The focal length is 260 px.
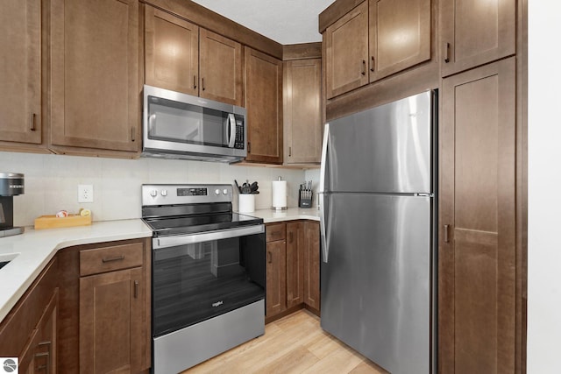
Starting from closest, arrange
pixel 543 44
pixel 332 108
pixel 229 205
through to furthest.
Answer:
1. pixel 543 44
2. pixel 332 108
3. pixel 229 205

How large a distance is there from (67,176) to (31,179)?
0.59ft

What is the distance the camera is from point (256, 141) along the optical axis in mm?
2301

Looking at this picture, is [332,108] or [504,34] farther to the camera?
[332,108]

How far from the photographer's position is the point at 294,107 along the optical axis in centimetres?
248

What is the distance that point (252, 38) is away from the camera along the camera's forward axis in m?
2.26

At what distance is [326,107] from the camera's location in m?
2.12

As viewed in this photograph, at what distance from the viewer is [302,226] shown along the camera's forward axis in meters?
2.29

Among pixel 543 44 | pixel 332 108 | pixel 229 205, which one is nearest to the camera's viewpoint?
pixel 543 44

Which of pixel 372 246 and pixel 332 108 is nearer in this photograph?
pixel 372 246

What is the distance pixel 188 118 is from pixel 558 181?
202 centimetres

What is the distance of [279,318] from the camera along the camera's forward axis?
230 cm

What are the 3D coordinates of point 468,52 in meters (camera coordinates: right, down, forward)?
(0.91, -0.65, 1.25)

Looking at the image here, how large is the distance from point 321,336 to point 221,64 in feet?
7.62

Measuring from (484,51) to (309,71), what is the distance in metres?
1.51

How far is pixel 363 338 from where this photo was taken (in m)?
1.72

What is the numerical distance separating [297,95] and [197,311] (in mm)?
1993

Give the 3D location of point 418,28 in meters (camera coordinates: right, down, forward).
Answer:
(0.77, -0.89, 1.45)

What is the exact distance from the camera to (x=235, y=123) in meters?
2.07

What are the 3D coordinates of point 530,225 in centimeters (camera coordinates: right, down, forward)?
(103, 16, 107)

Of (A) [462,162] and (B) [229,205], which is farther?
(B) [229,205]

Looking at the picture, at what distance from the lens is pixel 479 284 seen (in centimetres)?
123

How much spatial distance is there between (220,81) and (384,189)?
1.51 metres
